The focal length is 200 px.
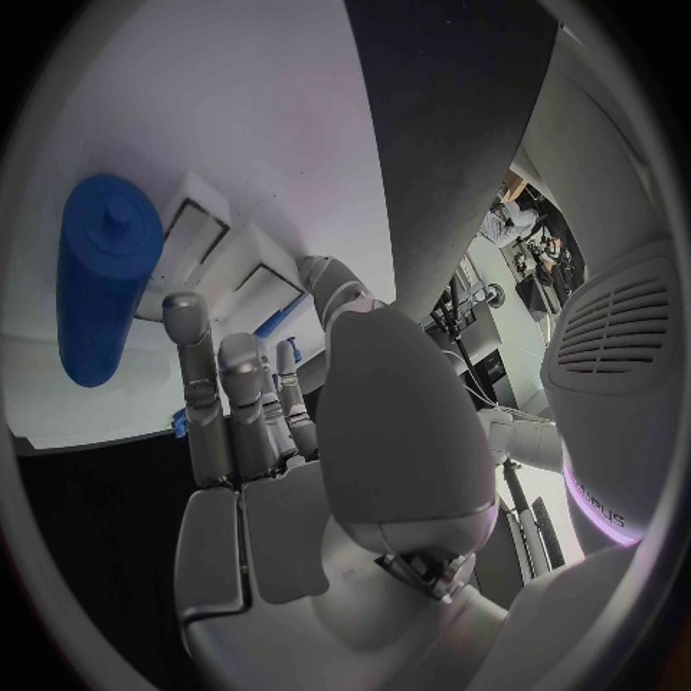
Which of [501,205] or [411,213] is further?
[501,205]

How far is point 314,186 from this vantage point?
0.08m

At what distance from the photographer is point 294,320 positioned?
160 mm

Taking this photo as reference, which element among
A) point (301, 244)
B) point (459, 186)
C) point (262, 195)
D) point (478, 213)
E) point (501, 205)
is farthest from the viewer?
point (501, 205)

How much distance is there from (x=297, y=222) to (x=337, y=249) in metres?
0.04

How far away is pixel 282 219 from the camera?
0.272ft

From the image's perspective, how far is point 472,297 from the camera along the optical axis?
138.1cm

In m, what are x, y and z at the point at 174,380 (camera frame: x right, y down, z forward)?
(-0.154, 0.026, 0.137)

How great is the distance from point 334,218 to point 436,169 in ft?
0.26

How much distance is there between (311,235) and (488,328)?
170.7 cm

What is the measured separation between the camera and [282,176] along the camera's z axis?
0.07 metres

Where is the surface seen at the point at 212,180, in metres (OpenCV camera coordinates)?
(-0.047, -0.048, 0.050)

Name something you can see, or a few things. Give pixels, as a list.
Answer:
- blue cylinder (104,275)

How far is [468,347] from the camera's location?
1366mm

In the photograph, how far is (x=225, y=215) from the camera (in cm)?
5.8

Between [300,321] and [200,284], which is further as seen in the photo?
[300,321]

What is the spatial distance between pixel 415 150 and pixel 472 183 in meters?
0.10

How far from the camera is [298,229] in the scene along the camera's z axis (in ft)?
0.31
